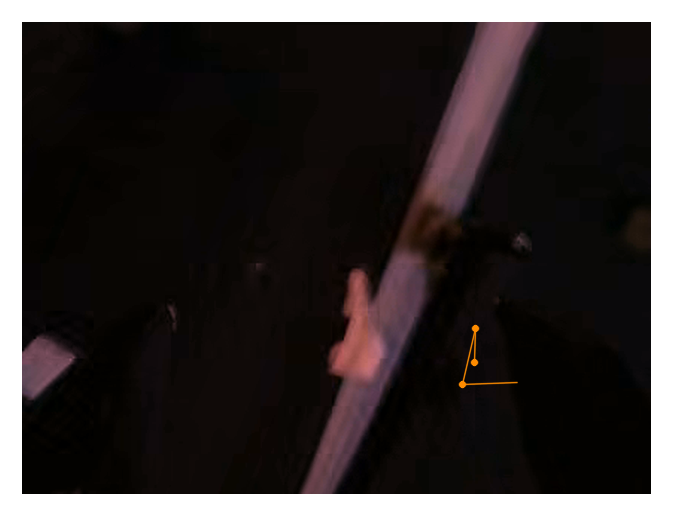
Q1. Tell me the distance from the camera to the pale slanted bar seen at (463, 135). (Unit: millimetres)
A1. About 561 millimetres.

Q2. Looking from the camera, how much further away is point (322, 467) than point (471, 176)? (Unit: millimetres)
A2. My estimate is 143 millimetres.

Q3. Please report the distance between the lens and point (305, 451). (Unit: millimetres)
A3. Depth: 707 millimetres.

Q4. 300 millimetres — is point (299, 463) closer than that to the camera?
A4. No

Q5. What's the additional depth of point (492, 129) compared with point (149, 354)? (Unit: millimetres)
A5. by 473 millimetres

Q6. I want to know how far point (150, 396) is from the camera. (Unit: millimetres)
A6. Its depth is about 91 millimetres.

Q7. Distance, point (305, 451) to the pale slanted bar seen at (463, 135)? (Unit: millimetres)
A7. roughly 395 millimetres

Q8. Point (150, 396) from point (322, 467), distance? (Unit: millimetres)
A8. Approximately 673 millimetres.

